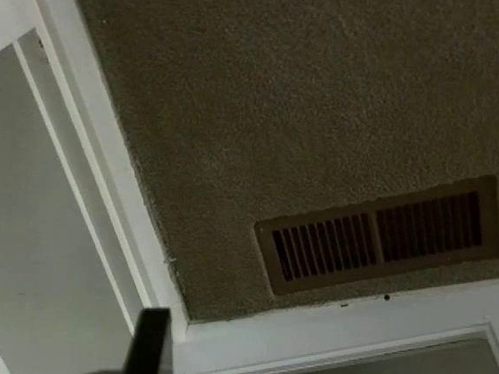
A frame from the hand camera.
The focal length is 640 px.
Question: Depth reading at the floor vent? Roughly is fine. Reply in plain English.
Answer: The floor vent sits about 902 millimetres away.

Question: Estimate the physical length of the floor vent from the picture. Roughly is fine. Reply in plain English.
Answer: Looks like 331 millimetres.

